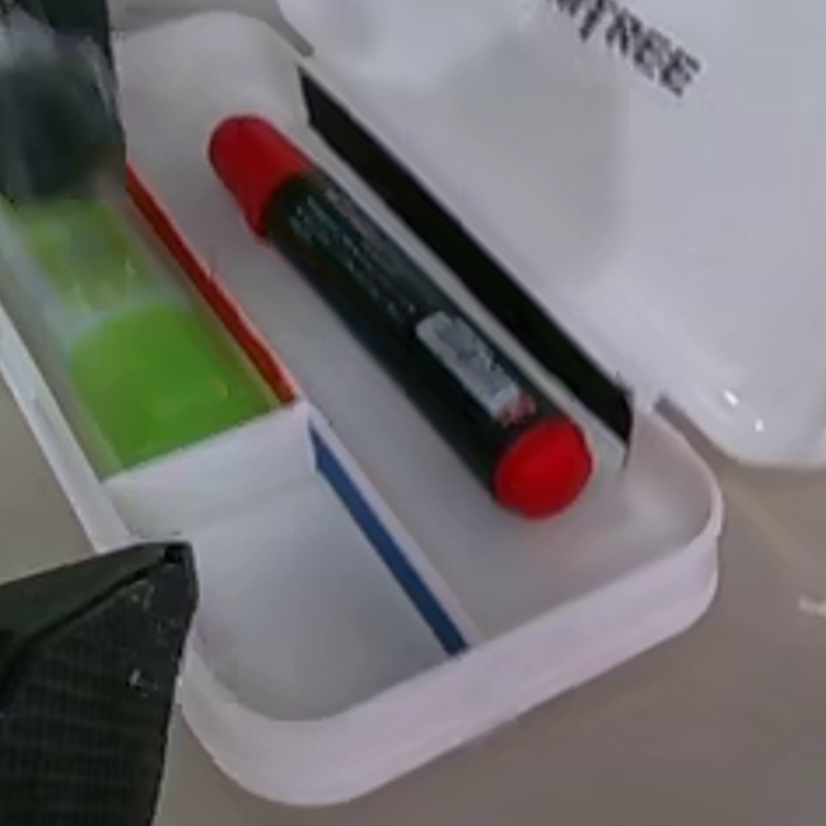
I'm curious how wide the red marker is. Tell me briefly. The real-world width of the red marker is close to 17 millimeters.
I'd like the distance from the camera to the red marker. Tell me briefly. The z-distance from the camera to the red marker is 231 millimeters.
